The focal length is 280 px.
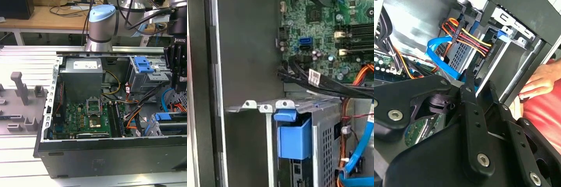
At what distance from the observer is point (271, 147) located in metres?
0.234

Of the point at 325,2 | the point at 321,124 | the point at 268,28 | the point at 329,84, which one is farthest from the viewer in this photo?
the point at 268,28

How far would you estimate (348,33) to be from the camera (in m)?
0.325

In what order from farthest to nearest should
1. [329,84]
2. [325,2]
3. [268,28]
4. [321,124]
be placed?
[268,28] → [325,2] → [329,84] → [321,124]

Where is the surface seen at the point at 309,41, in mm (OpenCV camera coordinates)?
(37, -65, 352)

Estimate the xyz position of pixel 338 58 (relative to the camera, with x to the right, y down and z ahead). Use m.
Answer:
(0.072, -0.043, 0.341)

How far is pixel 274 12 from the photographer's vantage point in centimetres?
36.4

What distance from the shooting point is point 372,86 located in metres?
0.307

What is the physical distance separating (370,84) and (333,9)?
0.106m

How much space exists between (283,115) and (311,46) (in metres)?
0.159

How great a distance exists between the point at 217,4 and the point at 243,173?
16.7 cm

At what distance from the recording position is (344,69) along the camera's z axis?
0.330 m

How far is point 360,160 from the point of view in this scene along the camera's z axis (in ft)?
1.036

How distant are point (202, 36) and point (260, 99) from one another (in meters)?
0.111

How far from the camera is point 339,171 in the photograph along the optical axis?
0.908ft

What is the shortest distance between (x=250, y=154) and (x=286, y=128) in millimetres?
97

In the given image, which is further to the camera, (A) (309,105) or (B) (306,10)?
(B) (306,10)

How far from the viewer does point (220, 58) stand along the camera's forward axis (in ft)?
0.784

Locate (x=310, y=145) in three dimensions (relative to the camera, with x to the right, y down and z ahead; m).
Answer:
(0.025, 0.043, 0.227)

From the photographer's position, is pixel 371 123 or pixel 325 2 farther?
pixel 325 2

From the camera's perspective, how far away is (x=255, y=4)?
31.6 centimetres

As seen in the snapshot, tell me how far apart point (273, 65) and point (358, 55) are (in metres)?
0.108

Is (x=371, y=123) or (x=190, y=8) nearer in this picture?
(x=190, y=8)
